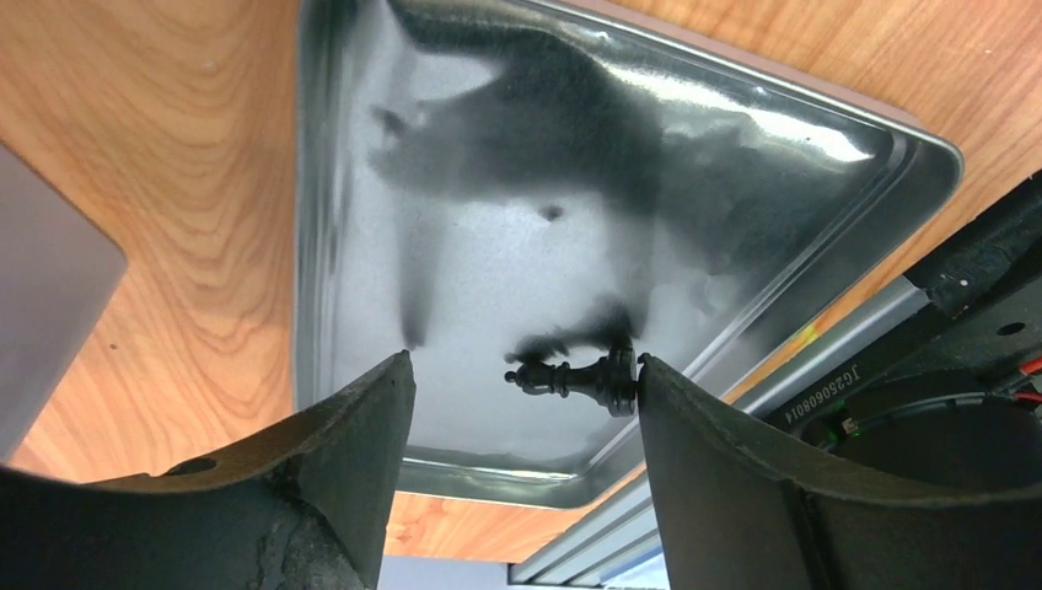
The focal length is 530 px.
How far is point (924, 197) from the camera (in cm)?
10.5
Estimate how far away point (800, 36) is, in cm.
8.9
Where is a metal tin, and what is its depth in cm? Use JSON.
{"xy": [584, 183], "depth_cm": 11.1}
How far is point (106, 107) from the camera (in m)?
0.10
